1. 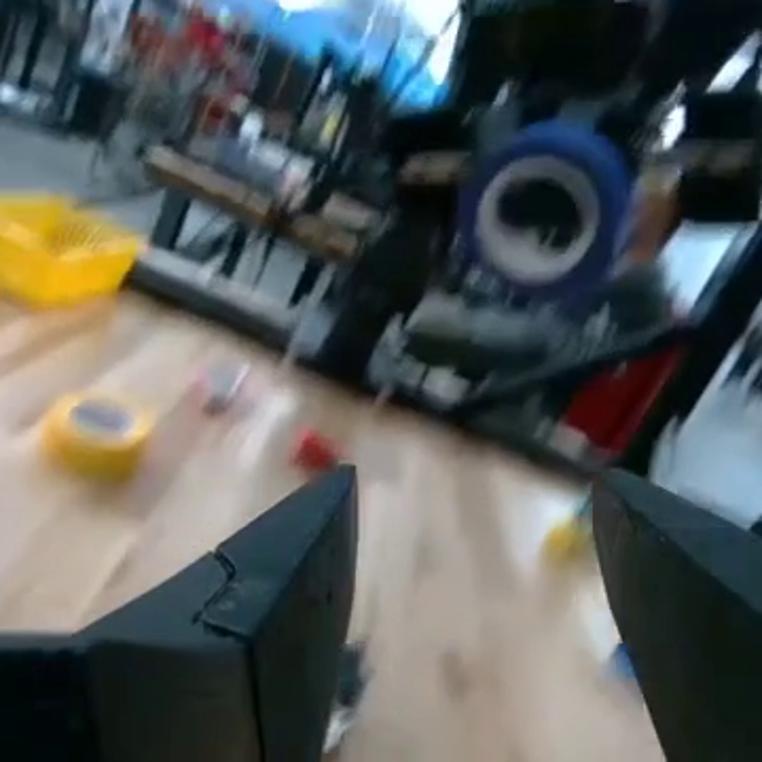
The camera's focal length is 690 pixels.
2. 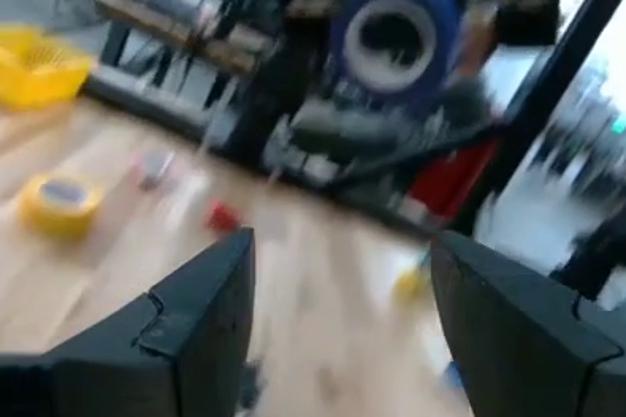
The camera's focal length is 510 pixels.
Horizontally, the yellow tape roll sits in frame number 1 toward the left.
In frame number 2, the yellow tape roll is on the left.
